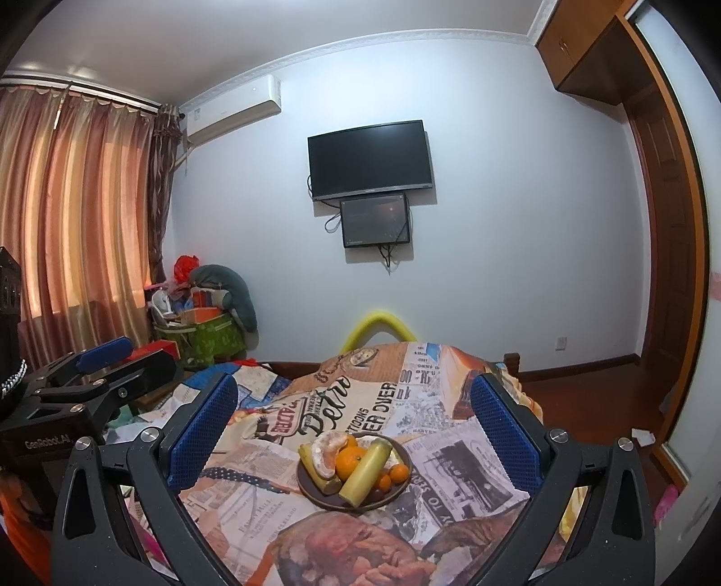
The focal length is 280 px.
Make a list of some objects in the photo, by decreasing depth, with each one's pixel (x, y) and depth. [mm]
1. yellow foam tube: [352, 342], 1768 mm
2. green storage bin: [198, 345], 1557 mm
3. small black monitor: [374, 220], 1556 mm
4. white air conditioner: [259, 98], 1498 mm
5. black flat-screen television: [394, 156], 1461 mm
6. peeled pomelo piece: [394, 459], 413 mm
7. peeled pomelo piece: [324, 450], 406 mm
8. orange fruit: [347, 459], 385 mm
9. orange fruit: [398, 473], 367 mm
10. yellow-green cylindrical fruit: [331, 486], 361 mm
11. orange fruit: [384, 482], 352 mm
12. brown round plate: [334, 501], 340 mm
13. yellow-green cylindrical fruit: [361, 482], 332 mm

